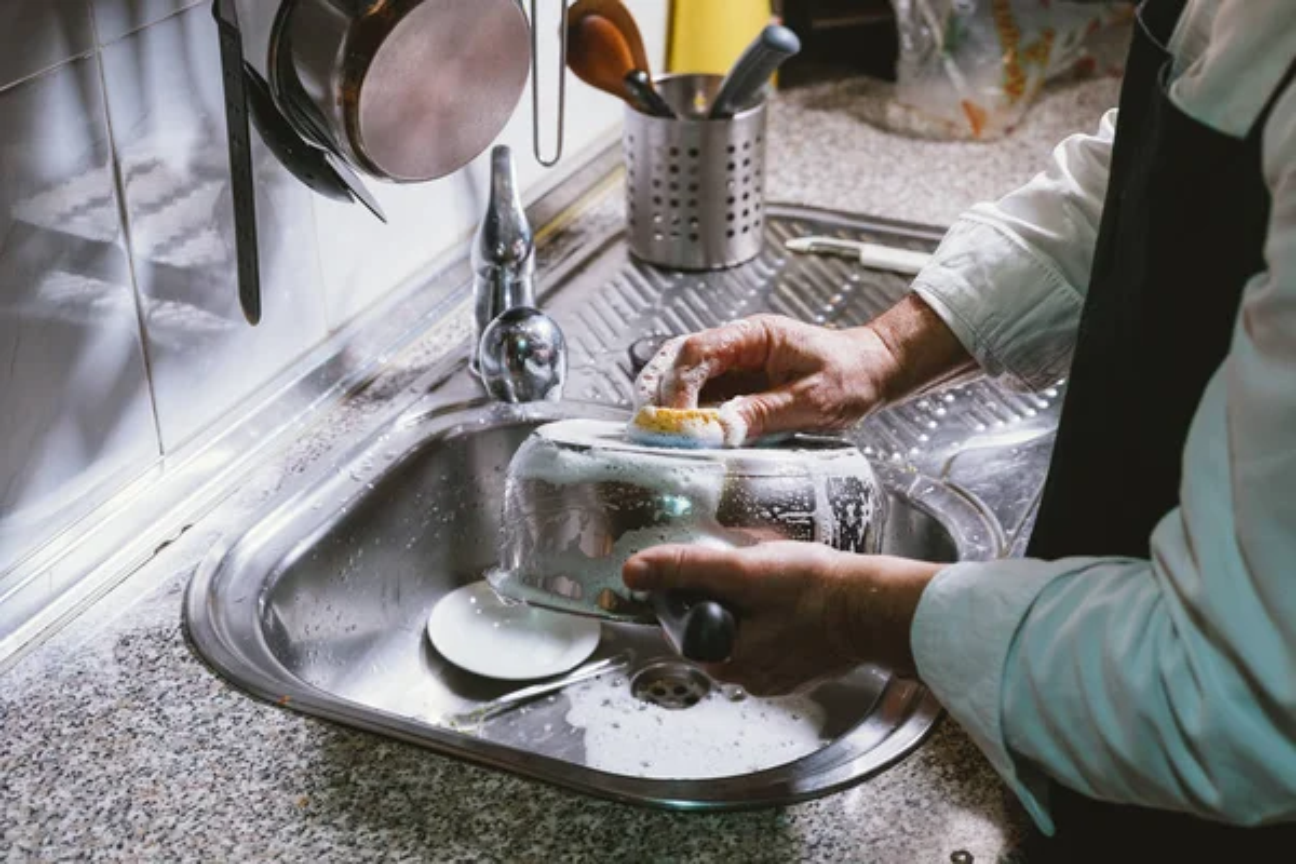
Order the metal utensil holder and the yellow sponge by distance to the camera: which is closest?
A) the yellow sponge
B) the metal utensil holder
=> A) the yellow sponge
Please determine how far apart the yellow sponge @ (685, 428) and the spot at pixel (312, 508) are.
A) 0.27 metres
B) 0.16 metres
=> A) 0.27 metres
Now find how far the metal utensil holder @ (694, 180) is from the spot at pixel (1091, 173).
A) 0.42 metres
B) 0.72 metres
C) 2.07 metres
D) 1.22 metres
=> A) 0.42 metres
